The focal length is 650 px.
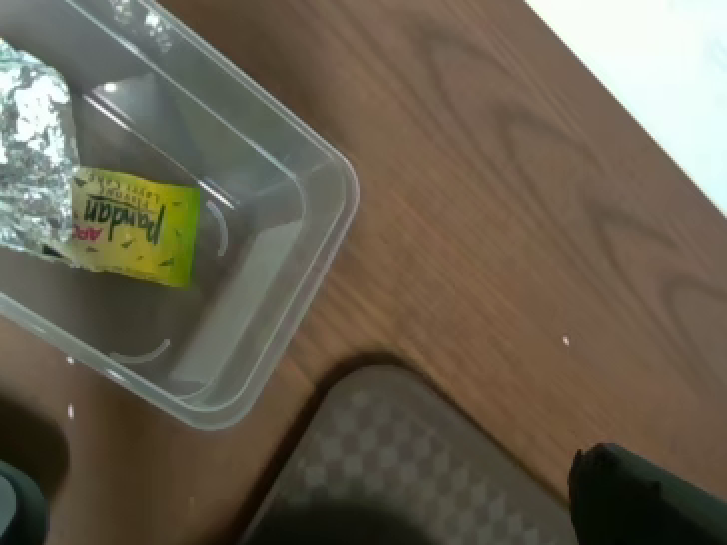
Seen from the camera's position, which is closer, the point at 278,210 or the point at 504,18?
the point at 278,210

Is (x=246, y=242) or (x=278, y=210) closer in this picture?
(x=278, y=210)

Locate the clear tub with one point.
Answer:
(282,270)

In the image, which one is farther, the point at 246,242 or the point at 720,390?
the point at 720,390

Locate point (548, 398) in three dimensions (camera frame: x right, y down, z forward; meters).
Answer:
(0.125, 0.087, 0.474)

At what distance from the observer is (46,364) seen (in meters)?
0.296

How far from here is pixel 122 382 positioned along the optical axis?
0.773 ft

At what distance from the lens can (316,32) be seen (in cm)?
40.9

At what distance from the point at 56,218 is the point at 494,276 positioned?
291 mm

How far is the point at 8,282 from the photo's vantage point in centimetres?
28.8

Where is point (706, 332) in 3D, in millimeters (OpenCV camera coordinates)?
(279, 49, 581)

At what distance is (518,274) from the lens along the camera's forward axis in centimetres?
47.5

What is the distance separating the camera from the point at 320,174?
293 millimetres

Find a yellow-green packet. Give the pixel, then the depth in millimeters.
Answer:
(134,228), 316 millimeters

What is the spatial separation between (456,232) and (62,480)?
0.285 m

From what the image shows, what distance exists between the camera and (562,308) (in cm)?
49.4

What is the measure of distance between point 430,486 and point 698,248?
0.340 meters

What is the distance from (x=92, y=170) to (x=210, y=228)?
71mm

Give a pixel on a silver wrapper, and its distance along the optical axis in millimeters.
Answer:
[4, 152], 269 millimeters

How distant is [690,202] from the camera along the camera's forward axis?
0.595 metres
